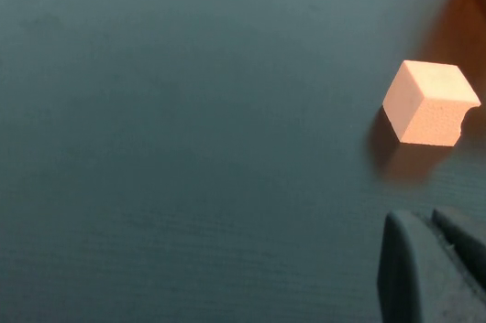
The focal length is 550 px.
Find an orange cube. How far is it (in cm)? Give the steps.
Pixel: (430, 104)
Endpoints: (383, 99), (471, 107)
Apparent span = √((471 − 383)² + (107 − 99)²) = 88 px
Real span ≈ 5.2 cm
Distance from the camera = focal length × real span ÷ apparent span = 550 × 5.2 ÷ 88 = 32.5 cm
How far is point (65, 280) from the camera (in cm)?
23.4
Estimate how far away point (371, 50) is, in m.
0.42
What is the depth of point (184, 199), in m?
0.28
